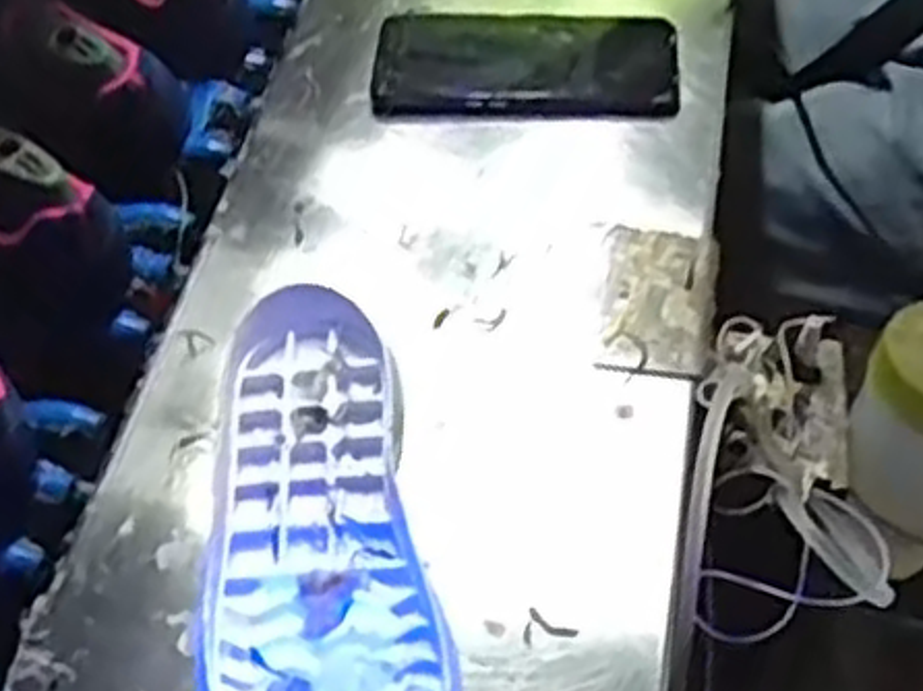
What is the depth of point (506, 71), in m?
0.68
